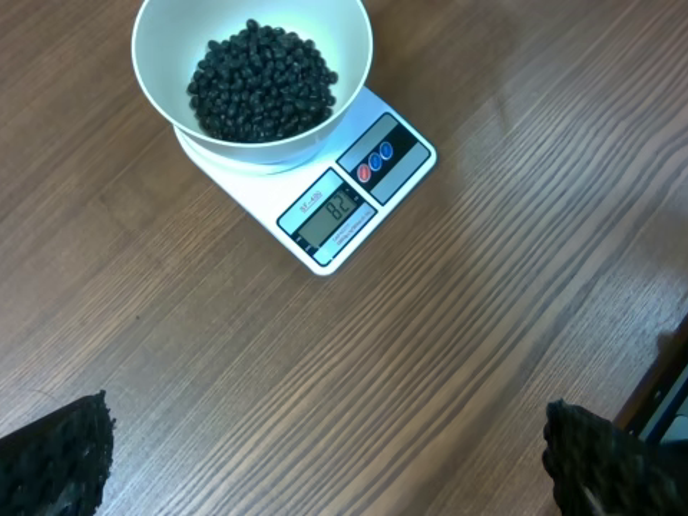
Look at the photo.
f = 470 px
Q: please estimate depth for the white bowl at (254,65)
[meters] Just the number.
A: 0.371
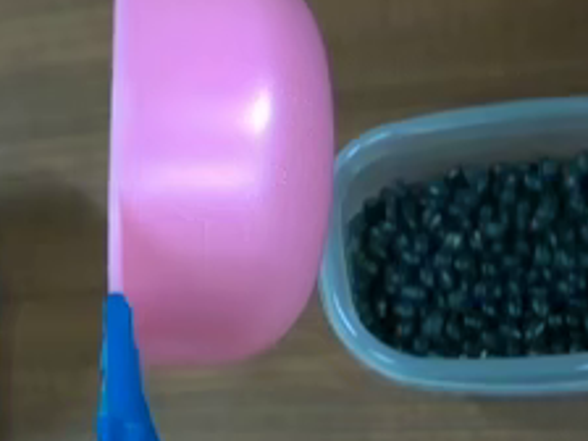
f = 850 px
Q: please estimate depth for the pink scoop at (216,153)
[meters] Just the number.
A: 0.111
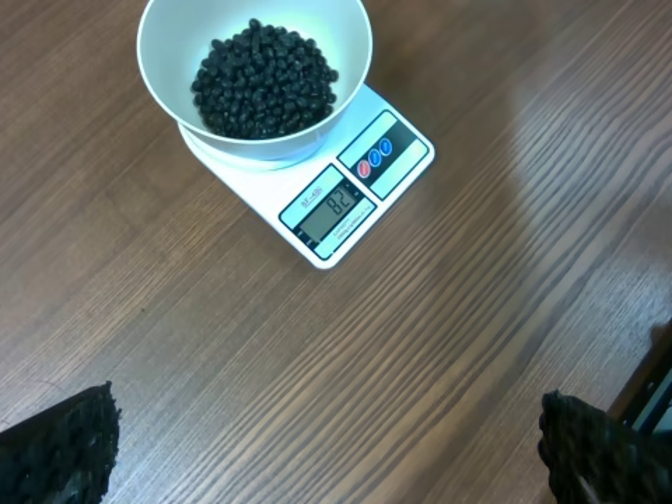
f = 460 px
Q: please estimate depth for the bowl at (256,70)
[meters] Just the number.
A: 0.373
